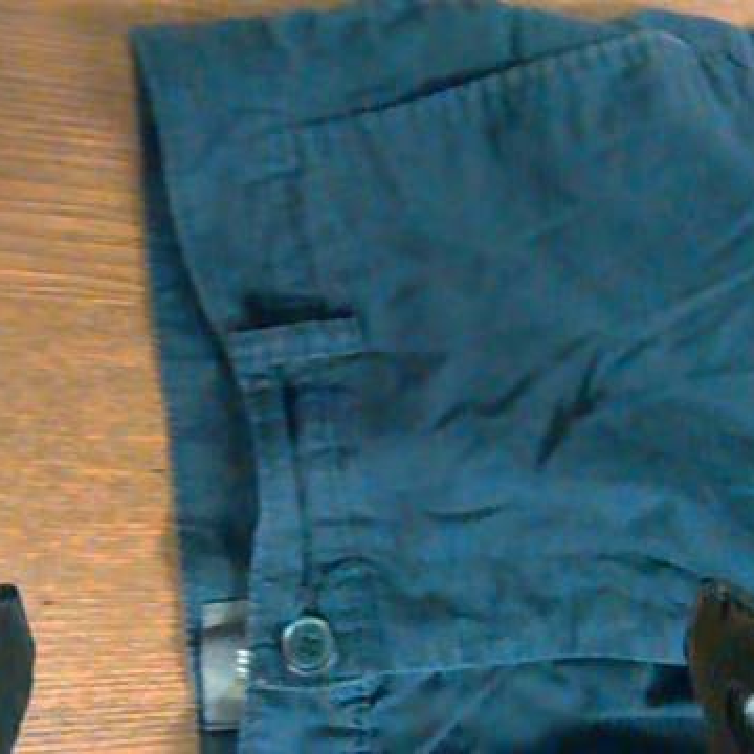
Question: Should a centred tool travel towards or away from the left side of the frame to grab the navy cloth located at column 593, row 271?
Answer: Away from

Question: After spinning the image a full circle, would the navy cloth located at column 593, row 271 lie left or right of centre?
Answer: Right

